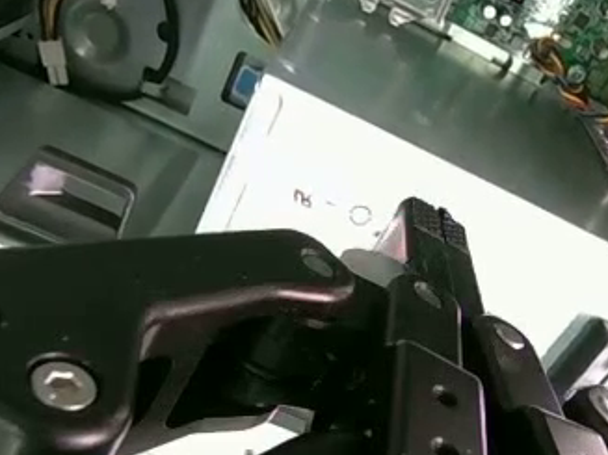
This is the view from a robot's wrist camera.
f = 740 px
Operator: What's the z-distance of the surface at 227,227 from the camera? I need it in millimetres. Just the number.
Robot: 222
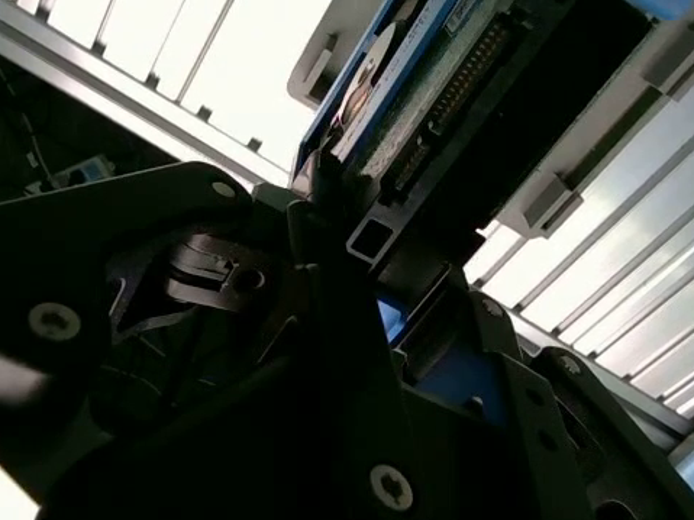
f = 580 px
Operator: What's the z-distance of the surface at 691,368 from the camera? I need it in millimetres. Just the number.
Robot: 478
